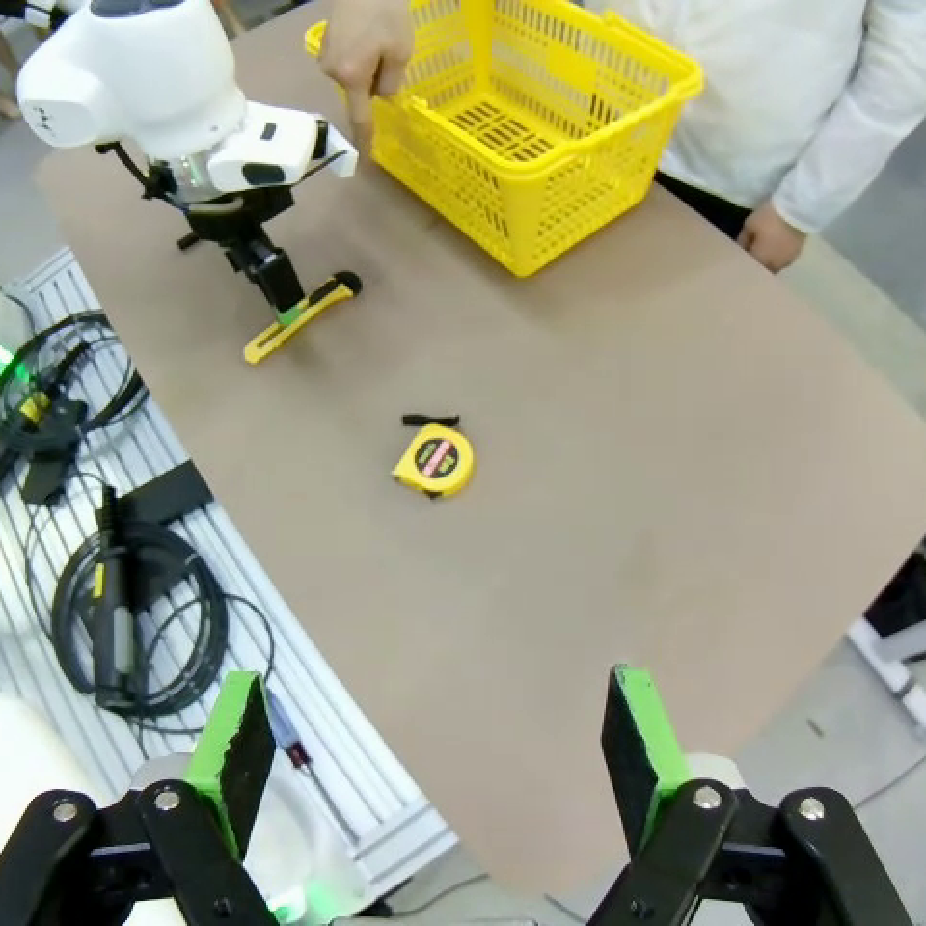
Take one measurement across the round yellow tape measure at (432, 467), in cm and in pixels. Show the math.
Physical size ≈ 7.3 cm
Opposite edges: (431, 496), (435, 419)
Size in pixels = sqrt((435 - 431)^2 + (496 - 419)^2) = 77 px
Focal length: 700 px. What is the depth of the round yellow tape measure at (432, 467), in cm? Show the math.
Distance from the camera = focal length * physical size / size in pixels = 700 * 7.3 / 77 = 66.4 cm
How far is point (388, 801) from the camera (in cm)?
66.2
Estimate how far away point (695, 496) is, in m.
0.571
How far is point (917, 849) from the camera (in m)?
1.131
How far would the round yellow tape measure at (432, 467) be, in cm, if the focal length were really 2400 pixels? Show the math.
Distance from the camera = focal length * physical size / size in pixels = 2400 * 7.3 / 77 = 227.5 cm
